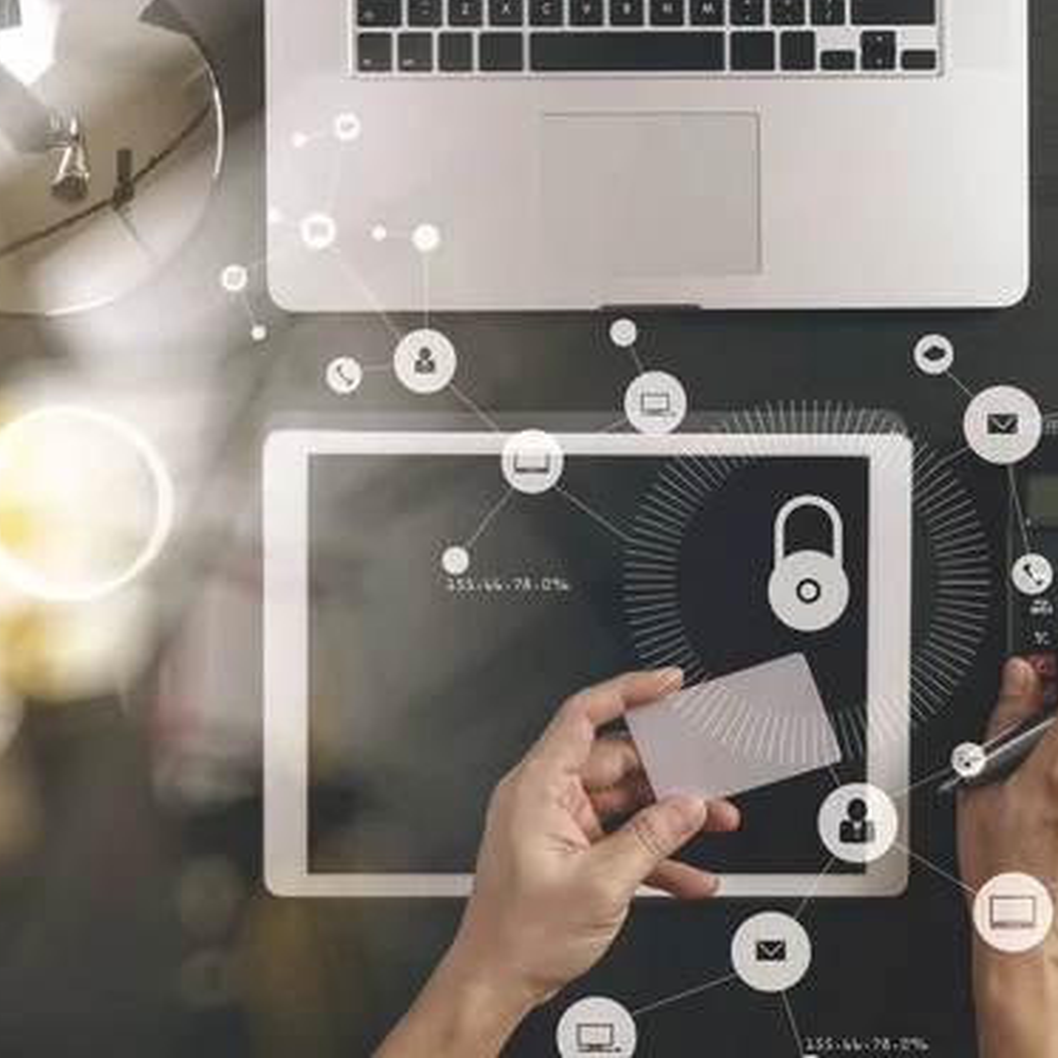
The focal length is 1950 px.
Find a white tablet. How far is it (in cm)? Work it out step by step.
Location: (560, 614)
Endpoints: (270, 665), (906, 597)
Span in pixels = √((906 − 270)² + (665 − 597)²) = 640 px
Real span ≈ 26.1 cm
Depth = focal length × real span / span in pixels = 1950 × 26.1 / 640 = 79.5 cm
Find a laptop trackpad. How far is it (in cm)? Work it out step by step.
Location: (650, 194)
Endpoints: (540, 194), (758, 194)
Span in pixels = 758 − 540 = 218 px
Real span ≈ 8.7 cm
Depth = focal length × real span / span in pixels = 1950 × 8.7 / 218 = 77.8 cm
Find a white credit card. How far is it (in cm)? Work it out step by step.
Location: (736, 733)
Endpoints: (639, 753), (826, 713)
Span in pixels = √((826 − 639)² + (753 − 713)²) = 191 px
Real span ≈ 7.8 cm
Depth = focal length × real span / span in pixels = 1950 × 7.8 / 191 = 79.6 cm
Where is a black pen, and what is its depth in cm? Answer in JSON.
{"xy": [1042, 724], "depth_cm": 78.9}
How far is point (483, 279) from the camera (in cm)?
78.1
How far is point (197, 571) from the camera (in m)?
0.80
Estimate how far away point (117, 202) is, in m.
0.79
